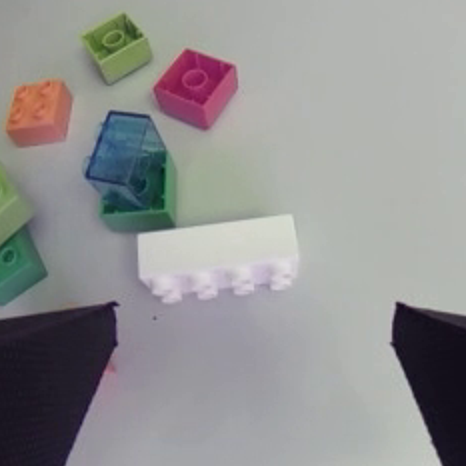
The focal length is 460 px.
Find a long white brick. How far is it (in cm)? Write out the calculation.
Location: (221, 255)
Edges: (139, 269), (298, 250)
Size in pixels = sqrt((298 - 139)**2 + (269 - 250)**2) = 160 px
Physical size ~ 6.3 cm
Distance from the camera = focal length * physical size / size in pixels = 460 * 6.3 / 160 = 18.1 cm
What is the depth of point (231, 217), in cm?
21.4
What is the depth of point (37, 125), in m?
0.22
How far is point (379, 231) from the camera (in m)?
0.21
